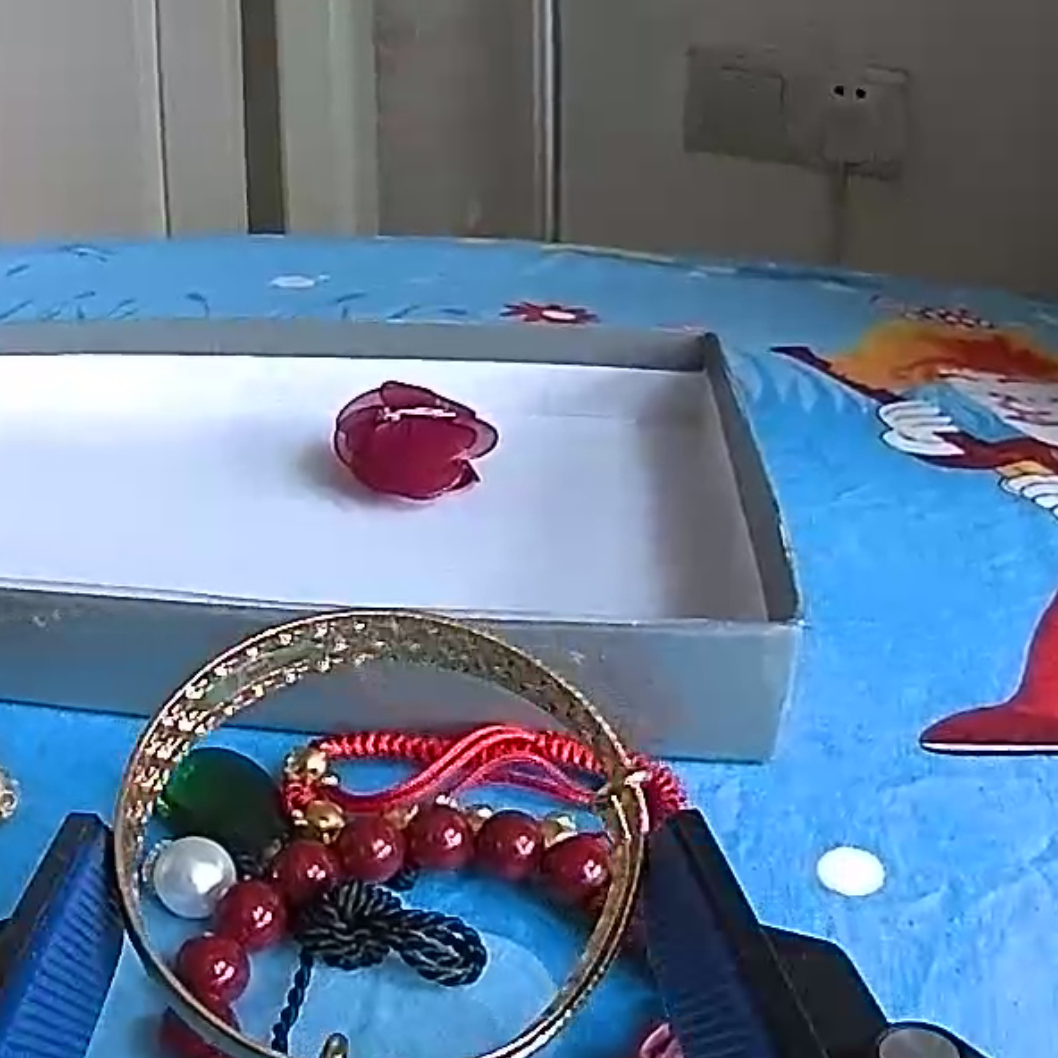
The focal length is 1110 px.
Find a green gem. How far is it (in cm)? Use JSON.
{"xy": [215, 794], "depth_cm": 19.5}
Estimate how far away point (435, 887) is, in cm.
18.2
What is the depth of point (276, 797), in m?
0.195
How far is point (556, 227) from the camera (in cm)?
80.7
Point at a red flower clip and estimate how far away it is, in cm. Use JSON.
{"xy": [403, 440], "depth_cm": 28.9}
